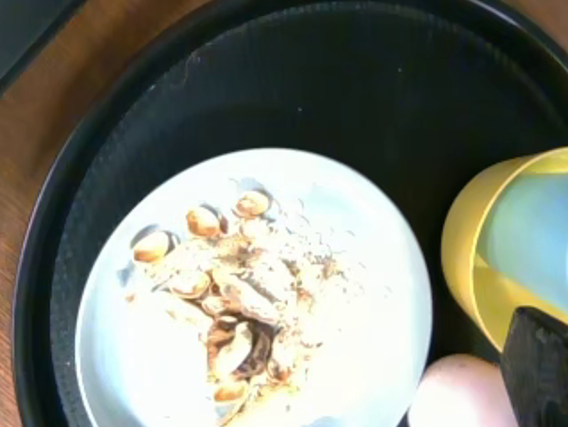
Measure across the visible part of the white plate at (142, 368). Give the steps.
Physical size ~ 18.5 cm
Edge pixels: (82, 303), (429, 301)
Size in the image = sqrt((429 - 82)**2 + (303 - 301)**2) = 347 px
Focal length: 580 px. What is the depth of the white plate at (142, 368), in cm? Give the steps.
Distance = focal length * physical size / size in the image = 580 * 18.5 / 347 = 30.9 cm
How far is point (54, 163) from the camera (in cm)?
27.2
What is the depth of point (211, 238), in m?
0.30
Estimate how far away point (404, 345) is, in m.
0.32
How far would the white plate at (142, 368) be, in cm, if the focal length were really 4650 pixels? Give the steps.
Distance = focal length * physical size / size in the image = 4650 * 18.5 / 347 = 247.9 cm
